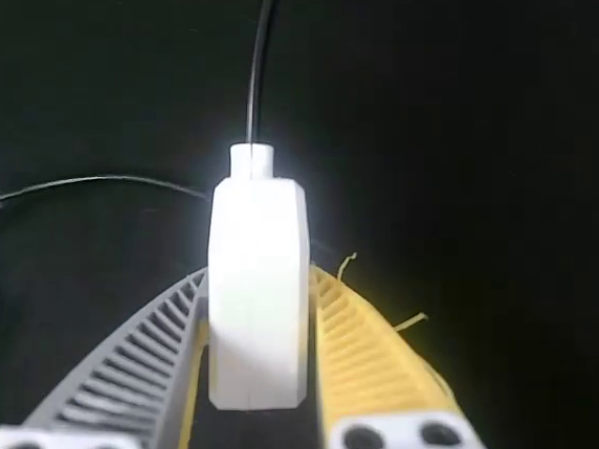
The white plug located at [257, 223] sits 11.1 cm from the camera.
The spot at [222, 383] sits 11.0 cm from the camera.
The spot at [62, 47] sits 20.9 cm from the camera.
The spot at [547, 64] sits 18.8 cm from the camera.
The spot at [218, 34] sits 20.3 cm from the camera.
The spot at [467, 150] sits 18.6 cm from the camera.
